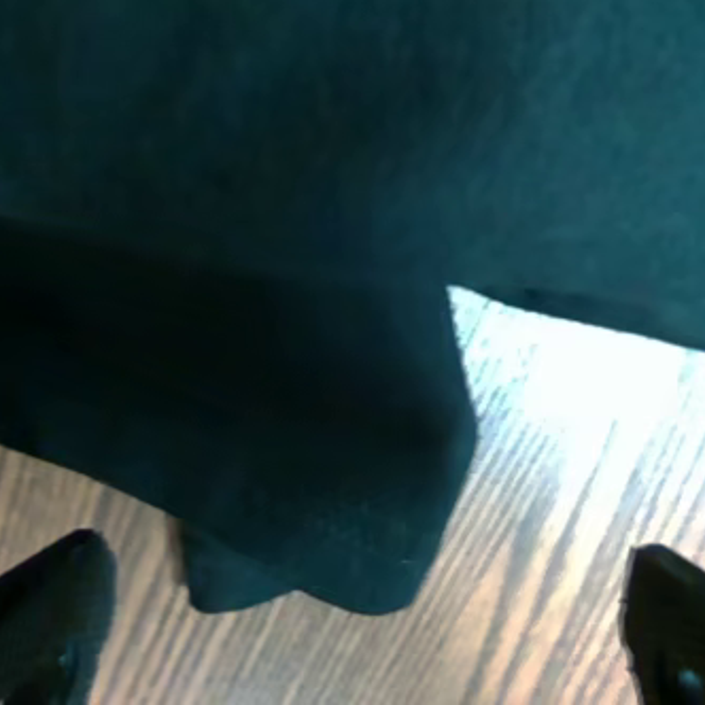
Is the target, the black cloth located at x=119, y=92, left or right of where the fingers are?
left
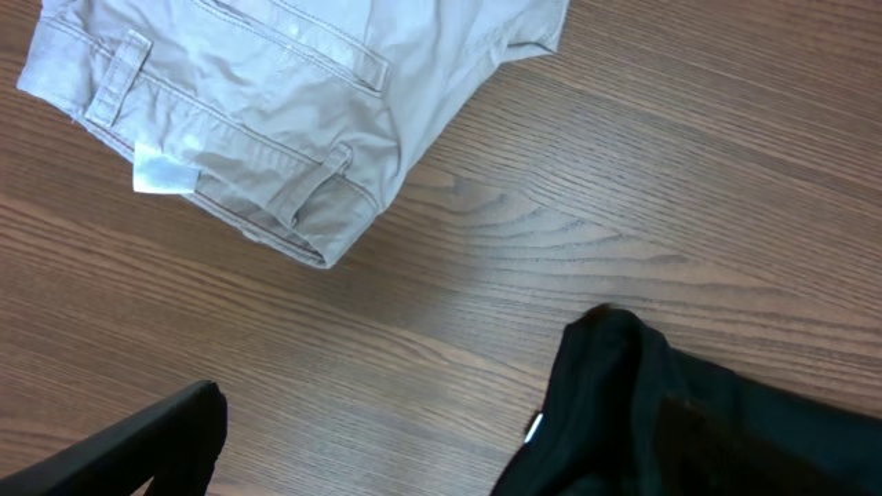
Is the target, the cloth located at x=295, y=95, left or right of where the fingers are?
left
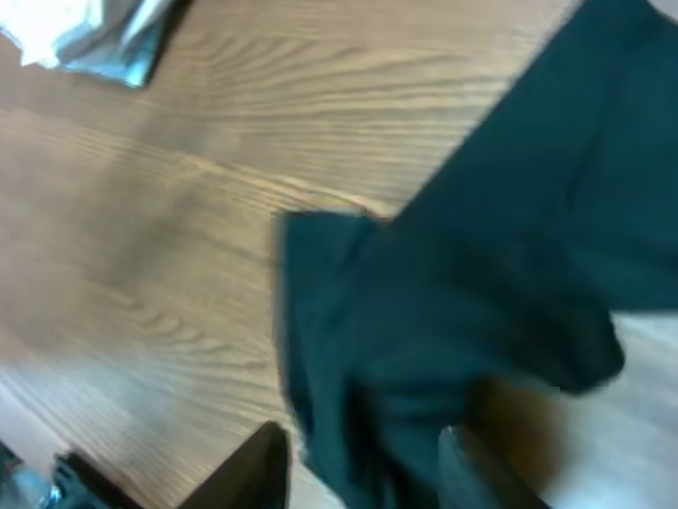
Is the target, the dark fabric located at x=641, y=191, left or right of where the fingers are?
right
